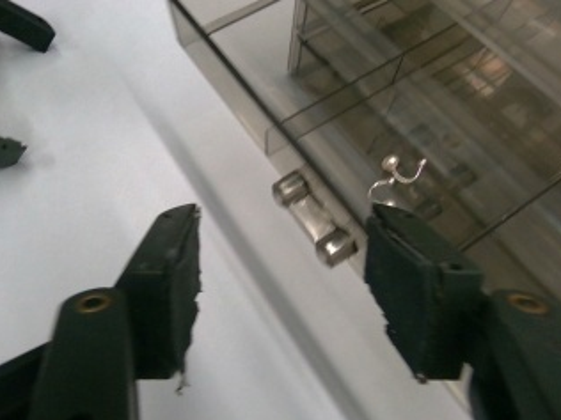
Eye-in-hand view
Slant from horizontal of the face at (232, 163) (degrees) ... 0
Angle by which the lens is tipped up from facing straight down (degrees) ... 24
